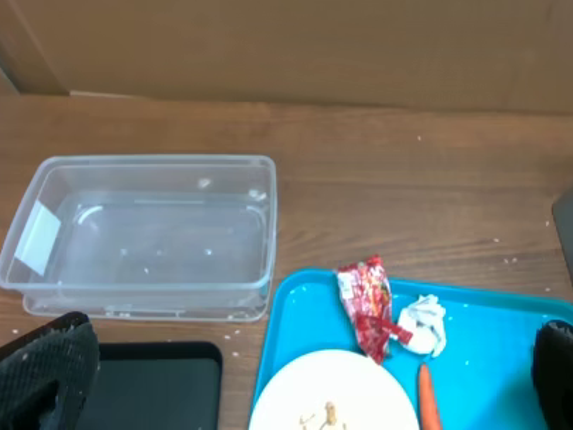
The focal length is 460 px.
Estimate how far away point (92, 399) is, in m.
0.53
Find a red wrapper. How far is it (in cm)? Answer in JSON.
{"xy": [364, 286], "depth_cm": 58.8}
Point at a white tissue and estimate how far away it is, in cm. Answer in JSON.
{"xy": [420, 318], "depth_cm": 55.6}
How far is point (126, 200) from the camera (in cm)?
68.0
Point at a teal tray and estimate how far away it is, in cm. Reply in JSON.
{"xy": [495, 318], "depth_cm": 59.2}
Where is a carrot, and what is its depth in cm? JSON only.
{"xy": [426, 402], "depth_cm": 52.0}
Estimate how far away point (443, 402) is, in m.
0.53
